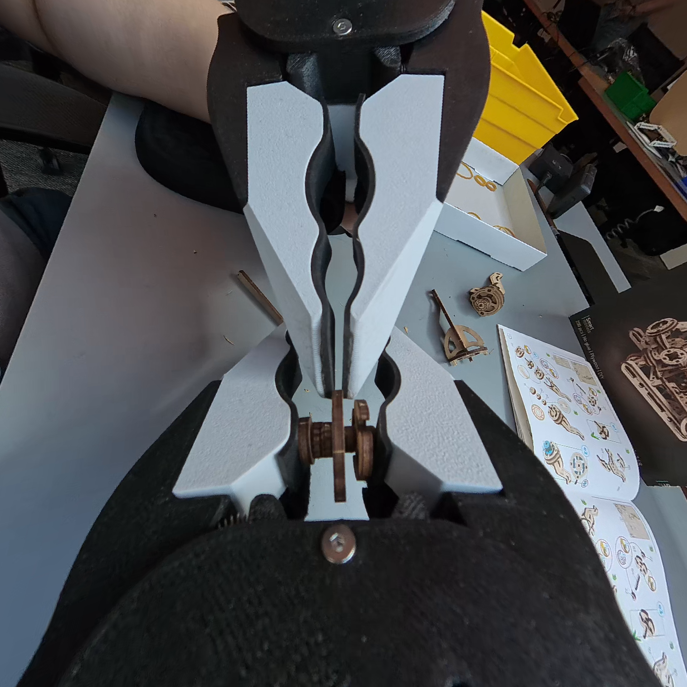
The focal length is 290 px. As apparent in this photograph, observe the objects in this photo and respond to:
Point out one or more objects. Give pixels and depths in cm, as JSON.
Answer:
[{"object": "white tray", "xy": [490, 238], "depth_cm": 33.6}, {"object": "small wooden gear assembly", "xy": [336, 442], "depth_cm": 7.9}, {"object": "thin stick", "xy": [260, 293], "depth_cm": 20.3}, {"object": "instruction sheet", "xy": [569, 420], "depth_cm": 27.2}, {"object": "grey table", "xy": [130, 297], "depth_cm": 17.4}]

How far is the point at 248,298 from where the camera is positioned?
0.206 m

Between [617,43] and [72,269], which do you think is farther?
[617,43]

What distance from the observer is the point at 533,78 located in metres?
0.468

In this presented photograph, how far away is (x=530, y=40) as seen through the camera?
79.34 inches

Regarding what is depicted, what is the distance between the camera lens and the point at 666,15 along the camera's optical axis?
10.832 ft

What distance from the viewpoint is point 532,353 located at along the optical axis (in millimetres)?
309

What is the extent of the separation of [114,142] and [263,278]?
0.147 m

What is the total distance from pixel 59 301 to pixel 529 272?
46.9cm

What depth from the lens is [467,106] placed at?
0.086 meters

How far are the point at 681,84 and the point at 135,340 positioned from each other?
2.466 m

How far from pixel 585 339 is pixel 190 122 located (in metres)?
0.469

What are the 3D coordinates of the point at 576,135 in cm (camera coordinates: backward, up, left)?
(-185.0, 133.3, -149.4)

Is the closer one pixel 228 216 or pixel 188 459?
pixel 188 459

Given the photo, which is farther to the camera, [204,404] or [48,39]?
[48,39]

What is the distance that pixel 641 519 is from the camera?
0.264m

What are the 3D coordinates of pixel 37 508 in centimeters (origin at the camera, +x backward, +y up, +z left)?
(-12.5, -7.1, 13.2)

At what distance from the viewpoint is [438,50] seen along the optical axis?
0.292 feet
